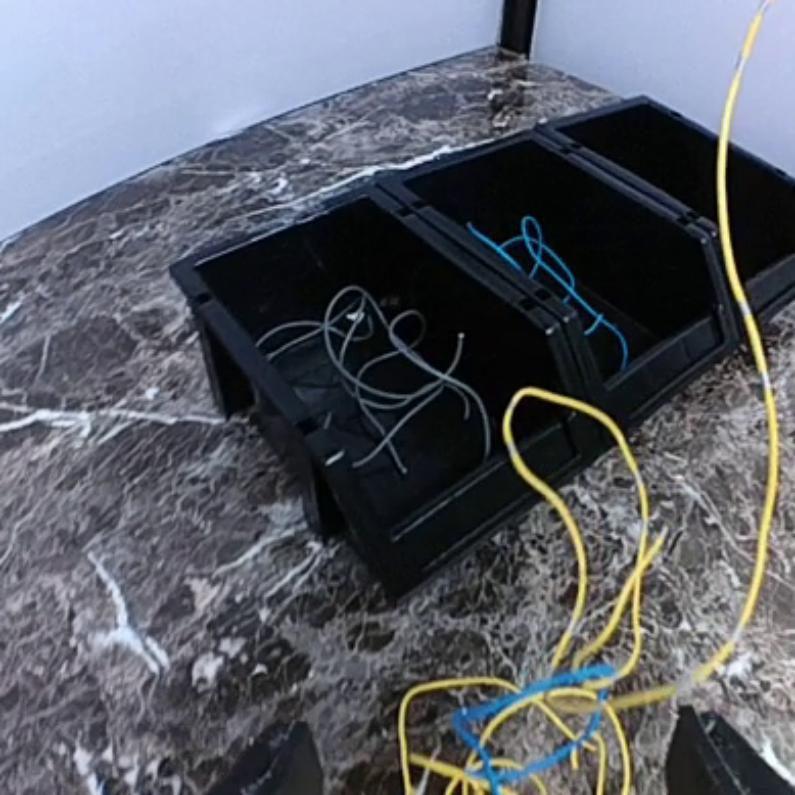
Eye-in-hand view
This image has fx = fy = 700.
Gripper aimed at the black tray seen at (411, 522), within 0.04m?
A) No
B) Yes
A
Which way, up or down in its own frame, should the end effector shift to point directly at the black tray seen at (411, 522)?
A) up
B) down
B
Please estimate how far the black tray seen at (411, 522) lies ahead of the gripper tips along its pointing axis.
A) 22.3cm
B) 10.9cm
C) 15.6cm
C
